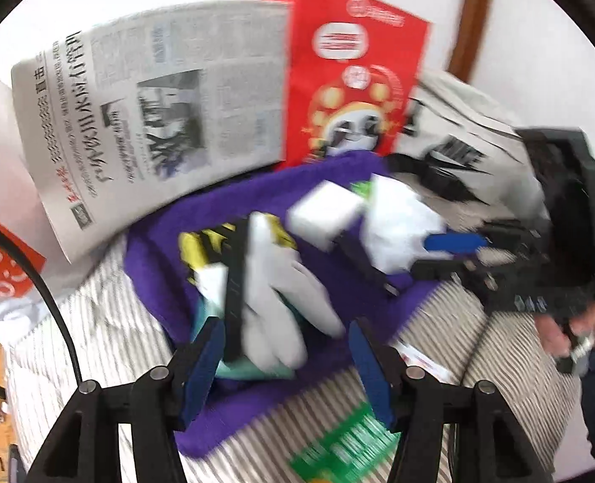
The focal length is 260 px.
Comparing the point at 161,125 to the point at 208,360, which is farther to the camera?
the point at 161,125

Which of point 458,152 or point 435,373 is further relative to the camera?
point 458,152

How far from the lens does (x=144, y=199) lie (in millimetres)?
211

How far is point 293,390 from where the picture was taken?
172mm

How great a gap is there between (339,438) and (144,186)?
28.2 centimetres

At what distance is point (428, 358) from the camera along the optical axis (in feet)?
0.698

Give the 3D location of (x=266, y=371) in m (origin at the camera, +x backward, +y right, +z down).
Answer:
(-0.153, -0.019, 0.085)

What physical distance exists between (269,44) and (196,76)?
79 millimetres

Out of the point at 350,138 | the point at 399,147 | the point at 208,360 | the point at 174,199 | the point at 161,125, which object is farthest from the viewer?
the point at 399,147

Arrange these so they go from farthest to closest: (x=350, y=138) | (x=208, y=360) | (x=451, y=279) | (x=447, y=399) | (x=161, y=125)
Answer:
(x=350, y=138) → (x=161, y=125) → (x=451, y=279) → (x=208, y=360) → (x=447, y=399)

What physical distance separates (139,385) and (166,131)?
22.0 centimetres

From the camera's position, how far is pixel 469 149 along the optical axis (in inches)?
14.21

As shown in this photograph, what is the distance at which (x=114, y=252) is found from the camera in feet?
0.802

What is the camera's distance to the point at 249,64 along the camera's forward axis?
20.8 centimetres

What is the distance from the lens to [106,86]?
0.469ft

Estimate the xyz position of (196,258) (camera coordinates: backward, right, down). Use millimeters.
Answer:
(-204, -84, 13)

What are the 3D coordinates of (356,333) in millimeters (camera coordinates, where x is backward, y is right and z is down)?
(-102, 25, 38)

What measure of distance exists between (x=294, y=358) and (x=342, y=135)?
288 millimetres

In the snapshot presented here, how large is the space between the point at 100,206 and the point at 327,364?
0.725ft

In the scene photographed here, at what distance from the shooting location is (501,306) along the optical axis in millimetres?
110

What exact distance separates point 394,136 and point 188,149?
32.5 cm

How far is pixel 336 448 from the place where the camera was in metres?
0.156
